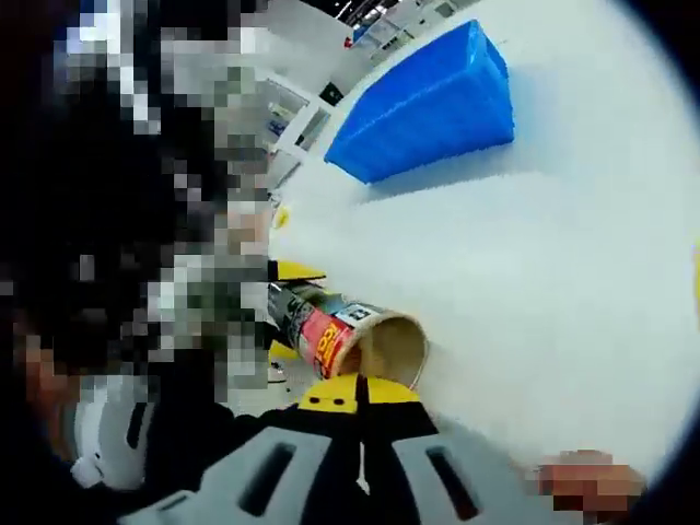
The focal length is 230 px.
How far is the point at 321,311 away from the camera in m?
0.15

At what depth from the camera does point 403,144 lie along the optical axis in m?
0.20

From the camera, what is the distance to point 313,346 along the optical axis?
130mm

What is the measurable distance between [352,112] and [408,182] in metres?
0.16

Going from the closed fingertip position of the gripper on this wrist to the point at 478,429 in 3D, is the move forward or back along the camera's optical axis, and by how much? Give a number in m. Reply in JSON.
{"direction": "back", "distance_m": 0.035}

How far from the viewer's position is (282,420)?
0.06 metres

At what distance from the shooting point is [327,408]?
70mm

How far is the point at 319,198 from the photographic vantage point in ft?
1.60

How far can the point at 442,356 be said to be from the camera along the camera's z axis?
0.441 ft

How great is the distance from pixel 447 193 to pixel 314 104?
3.941 ft

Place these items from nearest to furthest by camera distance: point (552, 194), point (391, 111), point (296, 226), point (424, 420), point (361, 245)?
point (424, 420), point (552, 194), point (391, 111), point (361, 245), point (296, 226)

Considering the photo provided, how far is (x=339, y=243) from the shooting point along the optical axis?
0.32 meters

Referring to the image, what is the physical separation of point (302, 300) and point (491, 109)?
0.21 metres

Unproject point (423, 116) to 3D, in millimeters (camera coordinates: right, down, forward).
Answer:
(50, -120, 156)

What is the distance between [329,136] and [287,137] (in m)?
0.36

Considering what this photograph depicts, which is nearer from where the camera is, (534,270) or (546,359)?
(546,359)

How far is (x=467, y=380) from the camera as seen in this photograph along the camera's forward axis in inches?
4.47

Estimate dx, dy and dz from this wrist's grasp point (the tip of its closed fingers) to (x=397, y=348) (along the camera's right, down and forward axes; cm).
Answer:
(1.4, 0.6, 3.0)

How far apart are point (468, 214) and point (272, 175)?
144.9 centimetres

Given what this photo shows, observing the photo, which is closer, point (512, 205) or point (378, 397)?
point (378, 397)

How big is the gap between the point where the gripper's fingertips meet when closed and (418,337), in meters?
0.03

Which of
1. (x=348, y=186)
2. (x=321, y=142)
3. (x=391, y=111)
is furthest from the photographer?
(x=321, y=142)

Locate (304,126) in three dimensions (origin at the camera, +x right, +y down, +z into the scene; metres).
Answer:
(-0.298, -0.704, 1.011)

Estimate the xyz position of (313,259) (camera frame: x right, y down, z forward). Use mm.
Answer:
(-80, -5, 368)

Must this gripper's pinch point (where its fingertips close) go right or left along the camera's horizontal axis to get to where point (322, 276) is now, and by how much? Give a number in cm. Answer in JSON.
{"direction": "left", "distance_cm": 5.3}

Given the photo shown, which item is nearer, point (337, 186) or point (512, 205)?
point (512, 205)

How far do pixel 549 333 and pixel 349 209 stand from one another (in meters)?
0.30
